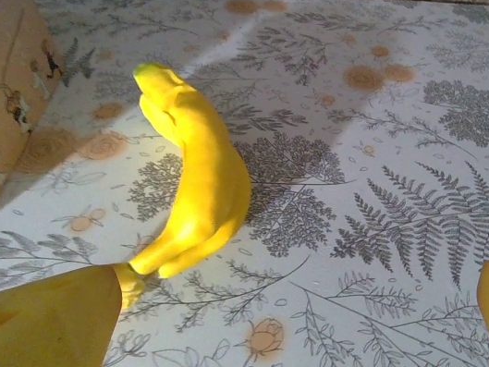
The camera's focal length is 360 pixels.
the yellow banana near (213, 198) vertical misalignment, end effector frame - 3.4 centimeters down
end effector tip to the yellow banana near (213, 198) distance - 10.6 centimeters
